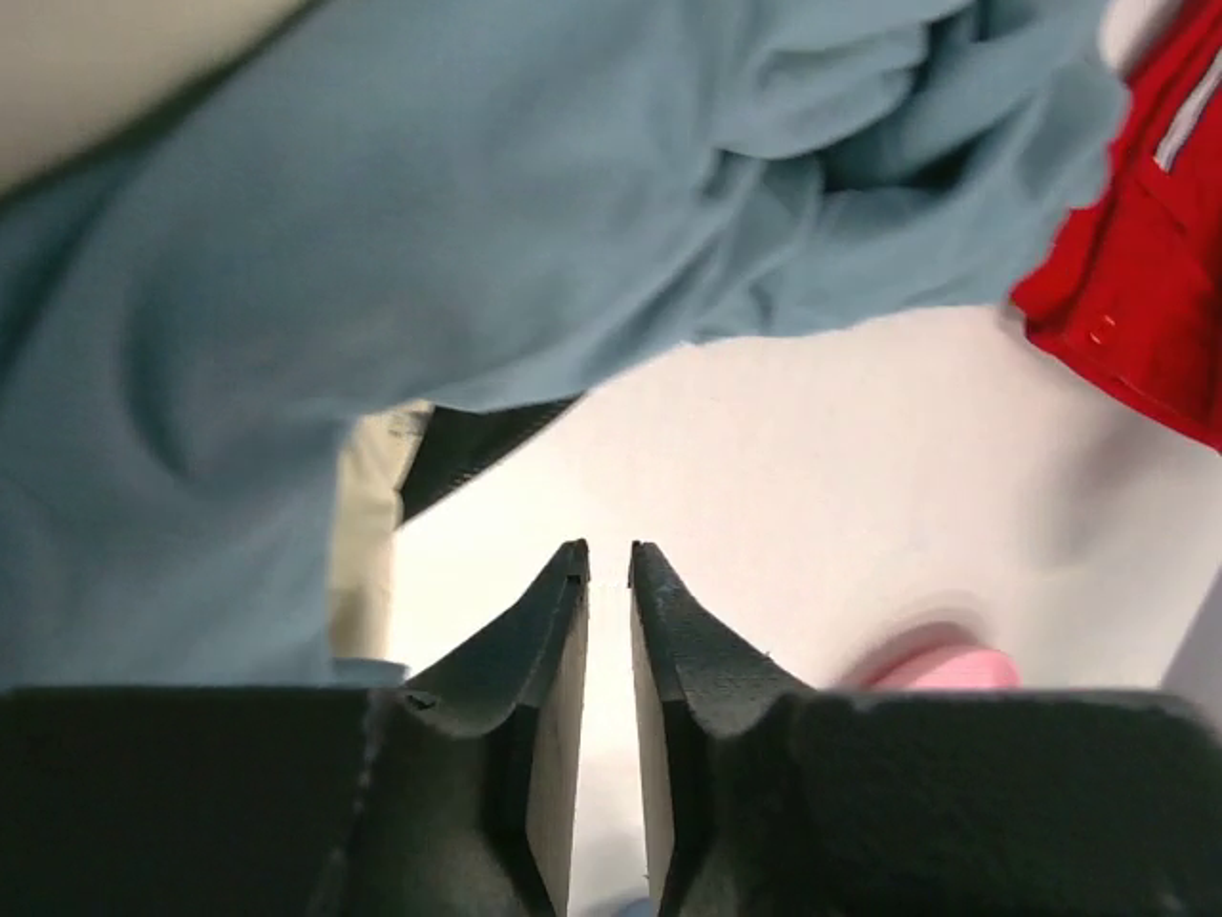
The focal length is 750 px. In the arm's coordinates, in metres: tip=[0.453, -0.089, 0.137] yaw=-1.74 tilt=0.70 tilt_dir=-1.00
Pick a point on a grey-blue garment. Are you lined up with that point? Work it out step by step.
Grey-blue garment: pixel (461, 201)
Spot straight below the gripper: (428, 401)
Gap right in the image ≈ -0.023 m, after correcting for the viewing angle (in raw pixels, the point is right of the landing spot)
Gap up in the image ≈ 0.067 m
Image right, in the arm's axes = (cos(yaw), sin(yaw)) = (cos(-1.74), sin(-1.74)) = (-0.168, -0.986)
Image up, in the arm's axes = (-sin(yaw), cos(yaw)) = (0.986, -0.168)
Move = gap right × image right + gap up × image up = -0.023 × (-0.168, -0.986) + 0.067 × (0.986, -0.168) = (0.070, 0.011) m
New position = tip + move = (0.453, -0.089) + (0.070, 0.011) = (0.523, -0.078) m
Distance to move = √(0.070² + 0.011²) = 0.071 m
Lined up (within 0.02 m)? 0.071 ≥ 0.02, so no
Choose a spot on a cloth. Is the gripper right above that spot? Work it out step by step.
Cloth: pixel (1121, 304)
Spot straight below the gripper: (428, 401)
Gap right in the image ≈ 0.338 m
Gap up in the image ≈ -0.003 m
Image right, in the arm's axes = (cos(yaw), sin(yaw)) = (cos(-1.74), sin(-1.74)) = (-0.168, -0.986)
Image up, in the arm's axes = (-sin(yaw), cos(yaw)) = (0.986, -0.168)
Move = gap right × image right + gap up × image up = 0.338 × (-0.168, -0.986) + (-0.003) × (0.986, -0.168) = (-0.060, -0.333) m
New position = tip + move = (0.453, -0.089) + (-0.060, -0.333) = (0.393, -0.422) m
Distance to move = √((-0.060)² + (-0.333)²) = 0.338 m
Lined up (within 0.02 m)? 0.338 ≥ 0.02, so no
